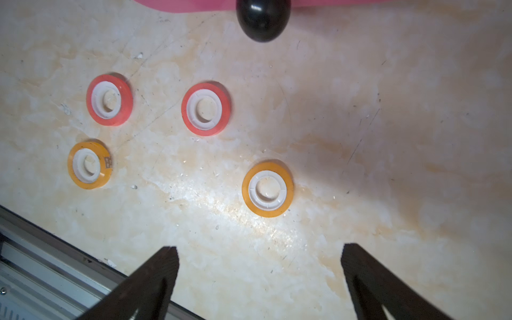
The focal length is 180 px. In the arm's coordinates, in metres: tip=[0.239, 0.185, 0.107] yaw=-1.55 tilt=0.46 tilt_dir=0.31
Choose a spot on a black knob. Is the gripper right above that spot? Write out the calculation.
Black knob: at (264, 16)
Spot straight below the gripper: (271, 206)
Offset right in the image ≈ 0.001 m
Offset up in the image ≈ 0.119 m
Image right, in the arm's axes = (cos(yaw), sin(yaw)) = (cos(-1.55), sin(-1.55)) = (0.021, -1.000)
Image up, in the arm's axes = (-sin(yaw), cos(yaw)) = (1.000, 0.021)
Move = offset right · image right + offset up · image up = 0.001 · (0.021, -1.000) + 0.119 · (1.000, 0.021) = (0.119, 0.001) m
New position = tip + move = (0.239, 0.185) + (0.119, 0.001) = (0.358, 0.186) m
Length of the move = √(0.119² + 0.001²) = 0.119 m
Lined up (within 0.02 m)? 0.119 ≥ 0.02, so no
